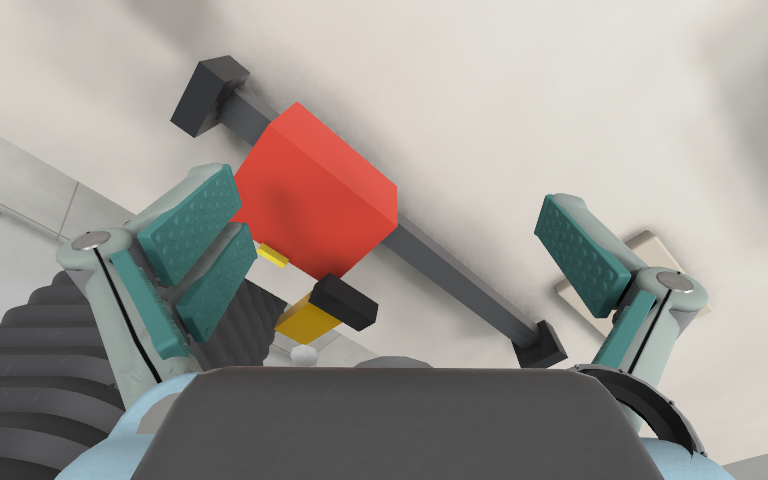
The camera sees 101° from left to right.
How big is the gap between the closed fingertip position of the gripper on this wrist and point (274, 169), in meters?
0.08

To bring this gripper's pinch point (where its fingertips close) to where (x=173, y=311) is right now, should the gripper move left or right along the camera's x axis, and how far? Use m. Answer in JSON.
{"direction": "left", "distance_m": 0.068}

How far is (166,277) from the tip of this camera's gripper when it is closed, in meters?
0.08

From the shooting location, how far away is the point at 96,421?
378 mm

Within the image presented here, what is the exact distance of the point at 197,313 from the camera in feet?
0.34

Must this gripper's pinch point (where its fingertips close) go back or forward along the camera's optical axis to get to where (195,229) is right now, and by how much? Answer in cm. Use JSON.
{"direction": "back", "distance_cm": 3.3}

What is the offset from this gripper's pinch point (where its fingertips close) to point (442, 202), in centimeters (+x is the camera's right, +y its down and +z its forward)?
(5.0, -2.3, 15.9)

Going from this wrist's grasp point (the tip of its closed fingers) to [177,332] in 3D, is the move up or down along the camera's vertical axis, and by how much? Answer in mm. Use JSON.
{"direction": "down", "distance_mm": 28}

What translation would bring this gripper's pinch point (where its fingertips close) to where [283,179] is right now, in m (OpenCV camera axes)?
(-0.059, -0.023, 0.048)

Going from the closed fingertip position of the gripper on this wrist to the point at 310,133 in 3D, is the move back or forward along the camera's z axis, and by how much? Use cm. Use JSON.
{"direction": "forward", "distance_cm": 6.0}

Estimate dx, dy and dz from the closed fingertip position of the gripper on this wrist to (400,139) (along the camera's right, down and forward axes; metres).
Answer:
(0.010, -0.071, 0.128)

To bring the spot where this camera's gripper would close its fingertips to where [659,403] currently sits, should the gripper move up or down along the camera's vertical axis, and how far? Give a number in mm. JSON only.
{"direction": "down", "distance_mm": 33}

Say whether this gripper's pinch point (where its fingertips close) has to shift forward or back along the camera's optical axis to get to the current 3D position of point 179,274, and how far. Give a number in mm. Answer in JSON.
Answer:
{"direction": "back", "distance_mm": 40}

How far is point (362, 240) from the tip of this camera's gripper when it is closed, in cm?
7.3

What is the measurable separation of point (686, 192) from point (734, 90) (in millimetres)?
82

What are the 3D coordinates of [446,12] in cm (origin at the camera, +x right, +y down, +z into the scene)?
(4.1, -15.1, 21.2)

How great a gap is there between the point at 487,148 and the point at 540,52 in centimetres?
7.2

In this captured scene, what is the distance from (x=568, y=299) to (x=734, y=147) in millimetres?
180

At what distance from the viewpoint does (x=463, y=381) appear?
2.2 cm

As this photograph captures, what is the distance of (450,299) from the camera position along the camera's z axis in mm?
360
